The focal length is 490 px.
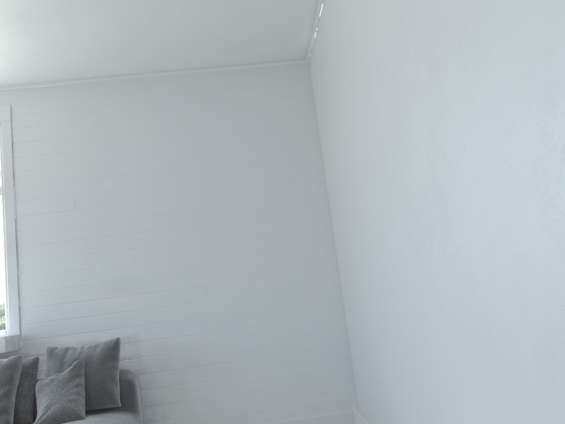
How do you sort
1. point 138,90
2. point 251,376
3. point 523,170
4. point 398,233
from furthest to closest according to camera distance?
point 138,90 > point 251,376 > point 398,233 > point 523,170

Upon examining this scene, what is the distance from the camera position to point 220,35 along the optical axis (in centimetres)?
448

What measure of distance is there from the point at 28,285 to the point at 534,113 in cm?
458

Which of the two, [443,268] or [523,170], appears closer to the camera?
[523,170]

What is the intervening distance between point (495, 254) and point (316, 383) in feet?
10.8

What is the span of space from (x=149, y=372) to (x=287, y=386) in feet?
4.27

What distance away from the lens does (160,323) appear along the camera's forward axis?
4.65 metres

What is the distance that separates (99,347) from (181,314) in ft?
2.59

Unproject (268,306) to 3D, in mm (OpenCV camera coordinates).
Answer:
(-131, 826, 4743)

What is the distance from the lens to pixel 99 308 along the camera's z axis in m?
4.64

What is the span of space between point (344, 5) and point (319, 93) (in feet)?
4.46

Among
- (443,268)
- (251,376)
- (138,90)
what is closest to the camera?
(443,268)

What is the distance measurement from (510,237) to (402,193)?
105 centimetres

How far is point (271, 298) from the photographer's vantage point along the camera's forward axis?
4756mm

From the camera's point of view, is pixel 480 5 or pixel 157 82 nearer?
pixel 480 5

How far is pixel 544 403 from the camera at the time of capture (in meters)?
1.54

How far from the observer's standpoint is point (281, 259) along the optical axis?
190 inches

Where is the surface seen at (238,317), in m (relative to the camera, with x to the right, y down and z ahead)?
(-0.42, 0.93, 4.71)

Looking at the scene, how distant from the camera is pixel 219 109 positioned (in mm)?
5033

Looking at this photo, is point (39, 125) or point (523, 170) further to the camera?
point (39, 125)

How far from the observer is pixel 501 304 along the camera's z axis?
5.71 ft

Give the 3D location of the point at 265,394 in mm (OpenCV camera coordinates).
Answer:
(-158, 1634, 4607)

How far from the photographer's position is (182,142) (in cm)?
495
